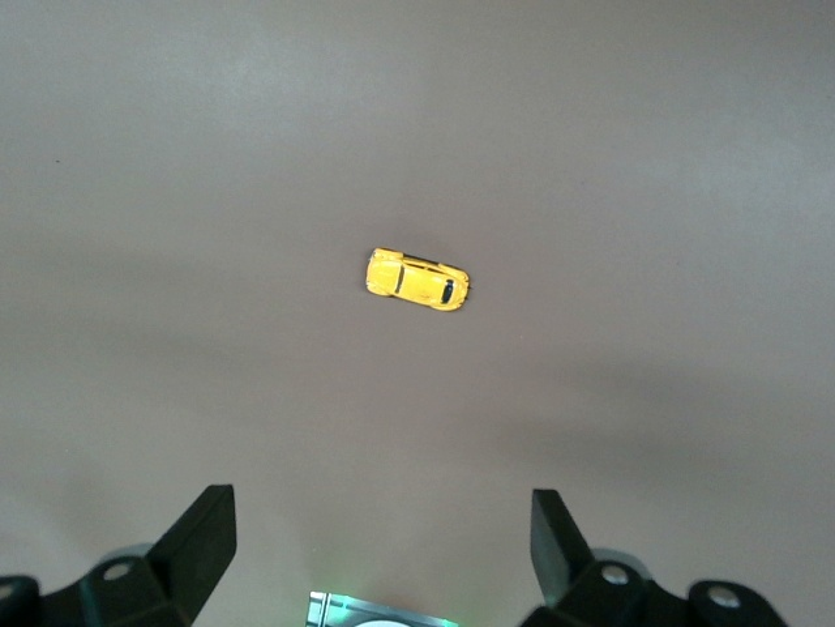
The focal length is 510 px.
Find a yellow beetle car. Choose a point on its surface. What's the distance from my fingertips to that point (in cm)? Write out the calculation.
Where the fingertips would meet: at (387, 499), depth ≈ 16.4 cm
Yellow beetle car: at (415, 280), depth ≈ 51.6 cm
Ahead = object depth − fingertip depth = 51.6 − 16.4 = 35.2 cm
Right of the fingertips ≈ 0.5 cm
Down from the fingertips ≈ -9.6 cm
Total distance = √(ahead² + right² + down²) = √(35.2² + 0.5² + (-9.6)²) = 36.5 cm
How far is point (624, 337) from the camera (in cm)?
54.4
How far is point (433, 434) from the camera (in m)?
0.587
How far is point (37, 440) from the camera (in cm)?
63.1
